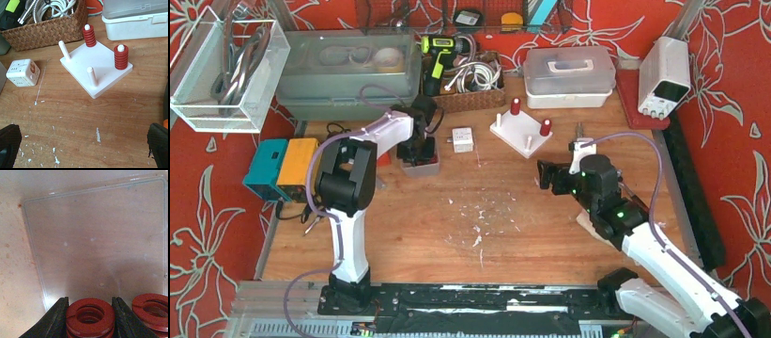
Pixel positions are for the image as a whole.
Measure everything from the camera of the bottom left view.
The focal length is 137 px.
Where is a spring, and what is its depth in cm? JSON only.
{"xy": [90, 313], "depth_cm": 8.7}
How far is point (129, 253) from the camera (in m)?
0.09
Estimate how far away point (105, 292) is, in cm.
9.9
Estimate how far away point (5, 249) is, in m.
0.10
